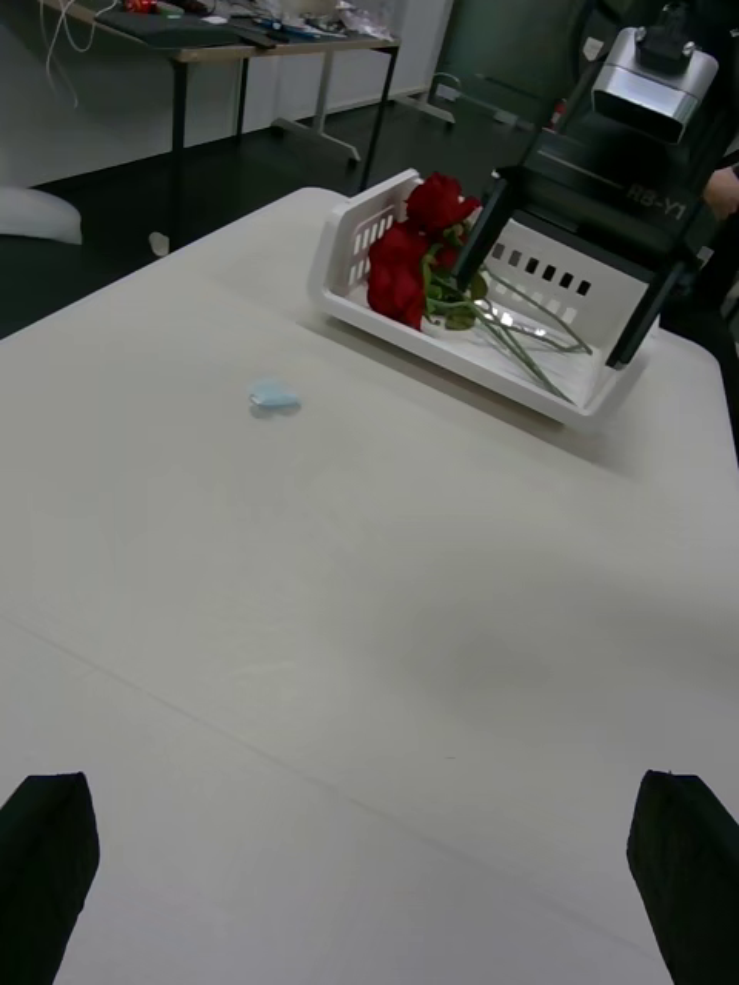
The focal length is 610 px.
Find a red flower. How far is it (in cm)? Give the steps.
Position in the image: (439, 203)
Edge pixels: (418, 228), (459, 184)
Apparent size = √((459 - 418)² + (228 - 184)²) = 60 px
True size ≈ 7.1 cm
Distance from the camera = focal length · true size / apparent size = 610 · 7.1 / 60 = 72.2 cm
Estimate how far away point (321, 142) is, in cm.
351.8
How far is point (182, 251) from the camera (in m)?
0.73
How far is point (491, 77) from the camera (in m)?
4.73
